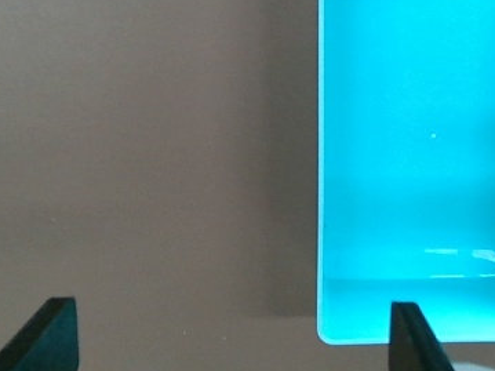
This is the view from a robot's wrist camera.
Measured sideways from the fingers, the position of the turquoise bin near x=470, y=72 is twenty centimetres to the right.
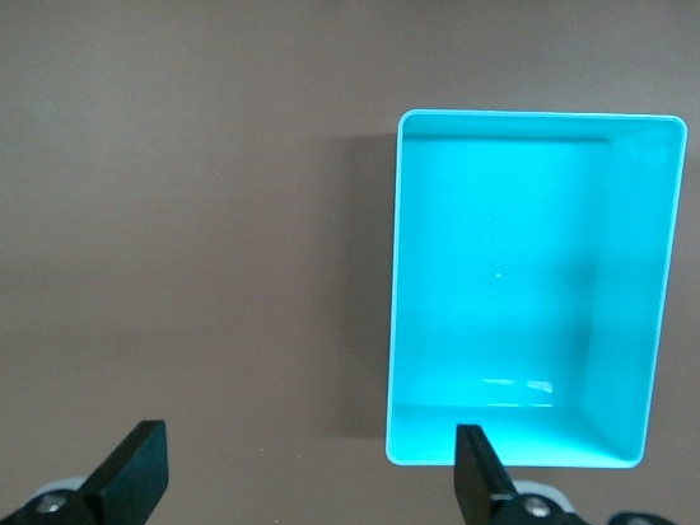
Measured sideways from the fingers, the position of the turquoise bin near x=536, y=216 is twenty-one centimetres to the right.
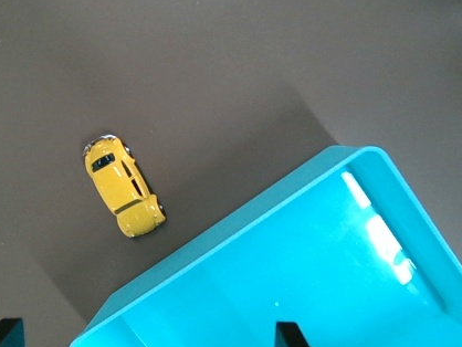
Measured sideways from the fingers, the position of the yellow beetle car is six centimetres to the left.
